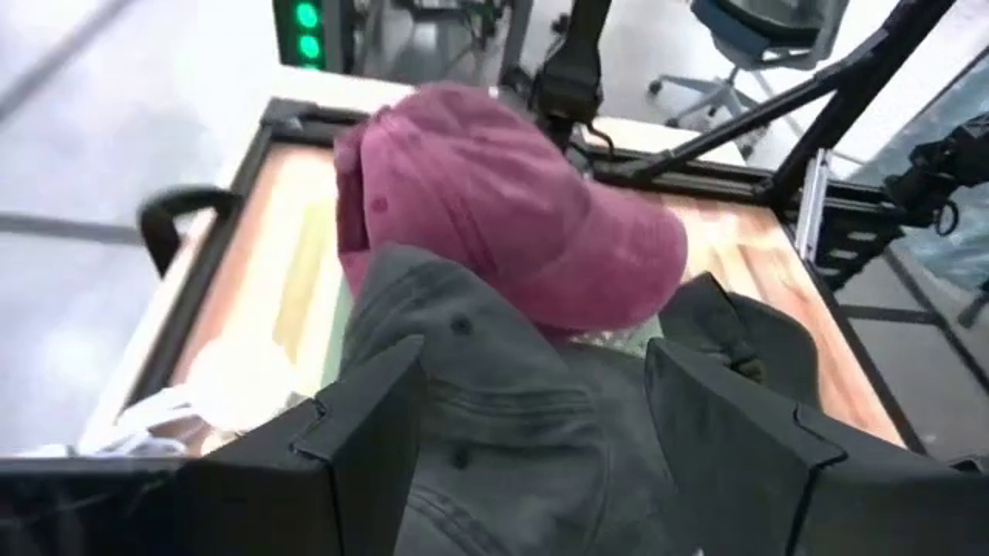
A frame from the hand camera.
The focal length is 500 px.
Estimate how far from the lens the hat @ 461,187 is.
26.6 cm
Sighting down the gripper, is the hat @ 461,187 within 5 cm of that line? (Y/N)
Y
